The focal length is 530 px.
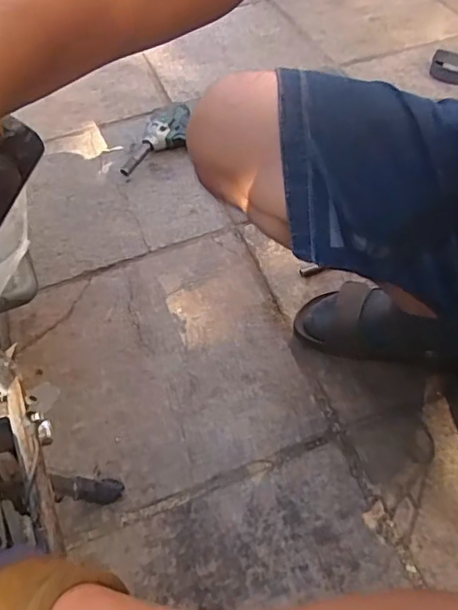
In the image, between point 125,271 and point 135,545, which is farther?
point 125,271

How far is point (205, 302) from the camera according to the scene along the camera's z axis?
2.777 ft

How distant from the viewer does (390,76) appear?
3.974ft

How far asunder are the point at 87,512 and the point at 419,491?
0.410 meters

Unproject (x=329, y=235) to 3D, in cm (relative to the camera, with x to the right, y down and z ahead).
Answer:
(9.8, -6.8, 51.4)

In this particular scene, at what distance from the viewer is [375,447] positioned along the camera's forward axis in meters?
0.690

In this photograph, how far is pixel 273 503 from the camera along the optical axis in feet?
2.170

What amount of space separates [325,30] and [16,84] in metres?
1.268

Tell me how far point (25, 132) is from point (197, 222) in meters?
0.661

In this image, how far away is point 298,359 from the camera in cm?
76.4

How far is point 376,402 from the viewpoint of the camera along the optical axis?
72.3 cm

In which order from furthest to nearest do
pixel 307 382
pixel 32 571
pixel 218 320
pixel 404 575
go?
pixel 218 320 > pixel 307 382 > pixel 404 575 > pixel 32 571

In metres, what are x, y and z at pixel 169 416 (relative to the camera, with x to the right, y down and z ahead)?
(-0.081, 0.152, 0.735)

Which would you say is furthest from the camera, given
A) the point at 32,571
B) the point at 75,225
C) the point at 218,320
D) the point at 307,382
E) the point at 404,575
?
the point at 75,225

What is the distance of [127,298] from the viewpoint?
86.9 centimetres

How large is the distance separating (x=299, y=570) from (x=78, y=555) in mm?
260

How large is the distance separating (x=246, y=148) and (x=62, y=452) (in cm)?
47.4

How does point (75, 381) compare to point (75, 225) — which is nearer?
point (75, 381)

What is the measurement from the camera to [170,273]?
890 millimetres

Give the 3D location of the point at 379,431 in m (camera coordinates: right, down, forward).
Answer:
(0.197, 0.166, 0.701)

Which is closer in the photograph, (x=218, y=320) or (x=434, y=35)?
(x=218, y=320)

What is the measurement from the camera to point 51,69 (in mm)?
247

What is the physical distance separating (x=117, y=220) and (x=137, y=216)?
0.038 metres
